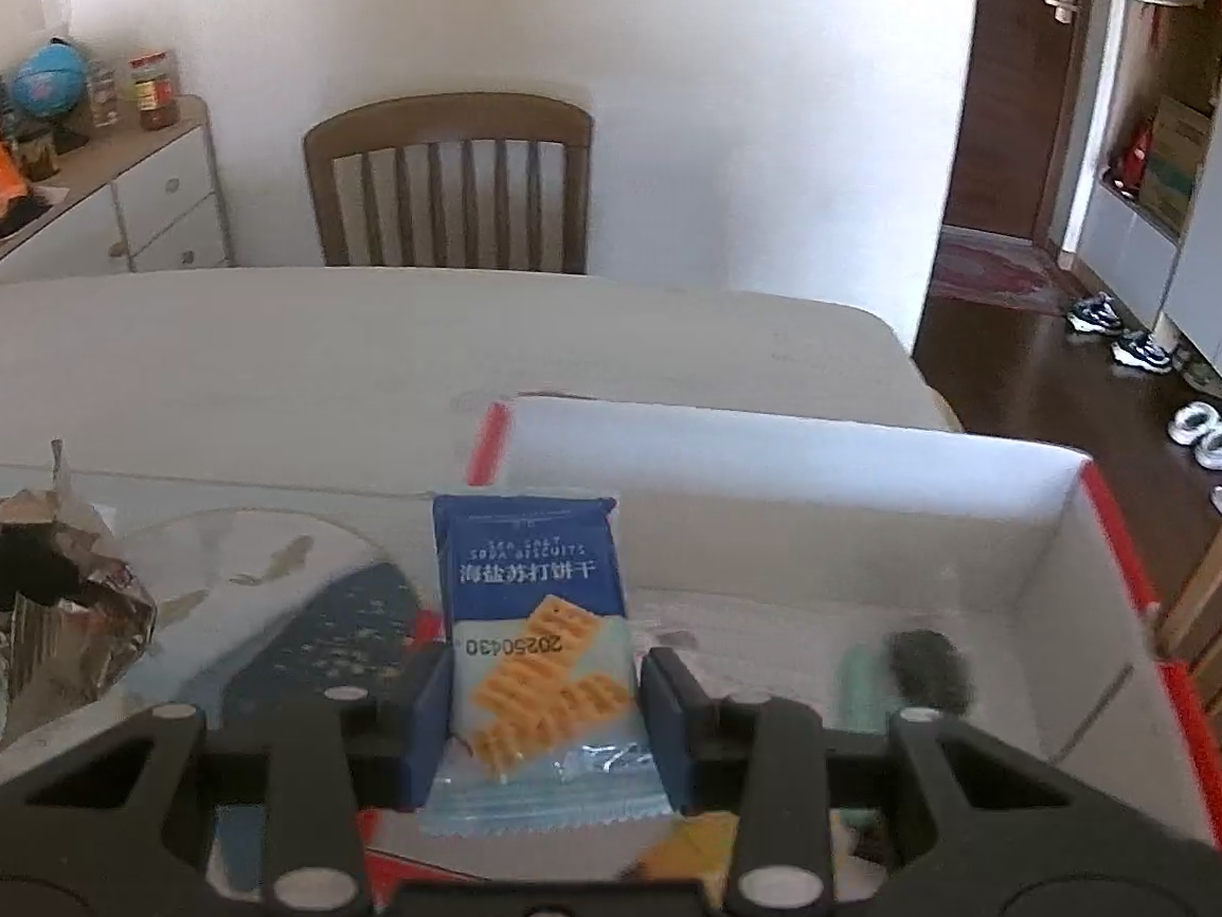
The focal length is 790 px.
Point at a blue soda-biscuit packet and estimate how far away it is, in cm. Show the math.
Position in the image: (529, 583)
Opposite edges: (451, 640), (626, 623)
Size in the image = √((626 − 451)² + (640 − 623)²) = 176 px
True size ≈ 3.5 cm
Depth = focal length × true size ÷ size in the image = 790 × 3.5 ÷ 176 = 15.7 cm
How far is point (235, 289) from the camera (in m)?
0.670
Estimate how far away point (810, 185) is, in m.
1.182
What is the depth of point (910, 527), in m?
0.345
